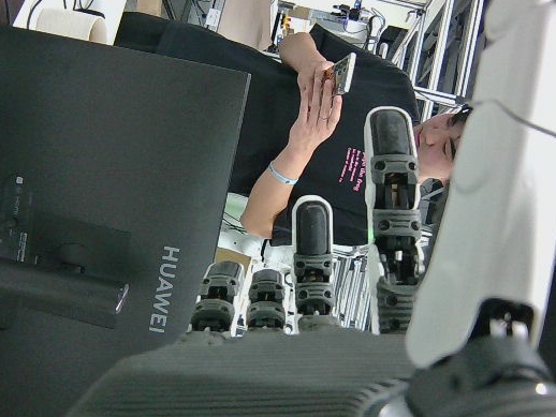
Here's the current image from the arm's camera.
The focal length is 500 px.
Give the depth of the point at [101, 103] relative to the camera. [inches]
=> 22.6 in
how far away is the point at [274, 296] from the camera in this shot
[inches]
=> 9.0 in
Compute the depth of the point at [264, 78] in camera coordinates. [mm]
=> 1162 mm
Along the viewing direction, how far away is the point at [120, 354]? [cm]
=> 60.0 cm
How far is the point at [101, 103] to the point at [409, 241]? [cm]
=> 48.3 cm
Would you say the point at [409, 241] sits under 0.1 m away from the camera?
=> no
